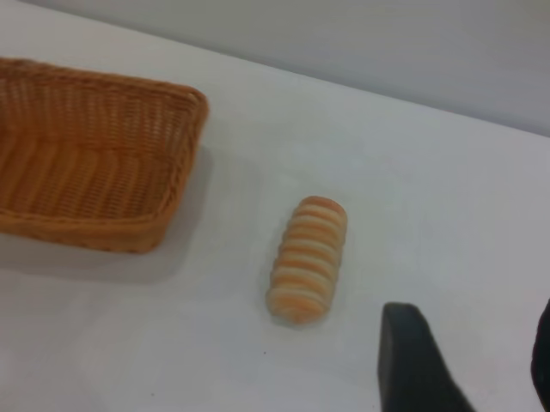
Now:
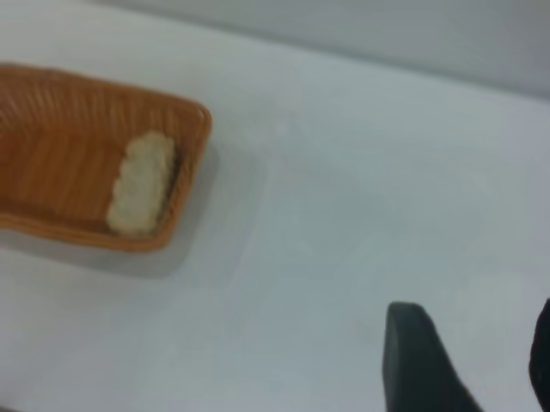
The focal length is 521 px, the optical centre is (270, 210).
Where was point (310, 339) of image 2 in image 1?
[330, 377]
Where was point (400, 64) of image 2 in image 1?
[432, 99]
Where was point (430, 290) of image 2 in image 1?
[475, 331]
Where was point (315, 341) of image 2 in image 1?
[336, 380]
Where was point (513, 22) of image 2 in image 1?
out of view
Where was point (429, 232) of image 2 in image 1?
[471, 266]
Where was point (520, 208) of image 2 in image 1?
out of view
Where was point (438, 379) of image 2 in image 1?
on the gripper
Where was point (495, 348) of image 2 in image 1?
out of view
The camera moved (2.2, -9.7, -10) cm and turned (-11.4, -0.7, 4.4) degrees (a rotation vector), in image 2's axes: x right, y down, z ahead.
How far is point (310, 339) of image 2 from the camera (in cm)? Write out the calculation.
In image 1: (330, 377)
Lens distortion: small
Without the rotation = (330, 377) rotated by (11.4, 0.7, -4.4) degrees = (342, 263)
Parallax in y = 263 - 339 = -76 px
Pixels from centre = 263 - 210 = 53 px
Depth = (focal length * move down - pixels from centre * move ahead) / parallax = (521 * (-9.7) - 53 * (-10)) / (-76) = (-5053.7 - (-530)) / (-76) = -4523.7 / (-76) = 59.5 cm
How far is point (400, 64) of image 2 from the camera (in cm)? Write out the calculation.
In image 1: (432, 99)
Lens distortion: small
Without the rotation = (432, 99) rotated by (11.4, 0.7, -4.4) degrees = (437, -30)
Parallax in y = -30 - 64 = -94 px
Pixels from centre = -30 - 210 = -240 px
Depth = (focal length * move down - pixels from centre * move ahead) / parallax = (521 * (-9.7) - (-240) * (-10)) / (-94) = (-5053.7 - 2400) / (-94) = -7453.7 / (-94) = 79.3 cm
